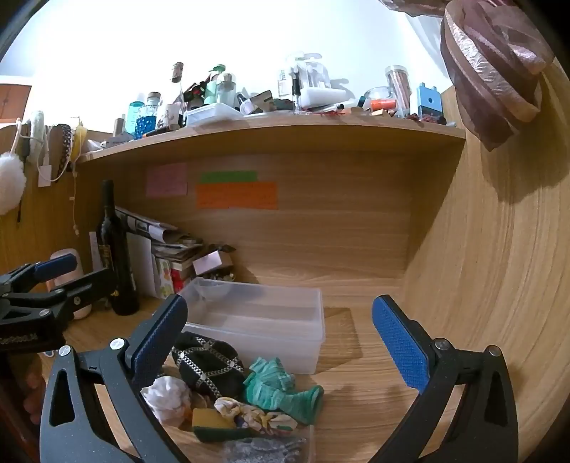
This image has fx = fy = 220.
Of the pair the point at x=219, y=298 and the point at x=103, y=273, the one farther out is the point at x=219, y=298.
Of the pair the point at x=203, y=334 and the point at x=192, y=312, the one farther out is the point at x=192, y=312.
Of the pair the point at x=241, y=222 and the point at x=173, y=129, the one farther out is the point at x=241, y=222.
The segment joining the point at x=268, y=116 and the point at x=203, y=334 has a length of 308 mm.
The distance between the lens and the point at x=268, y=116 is 256 mm.
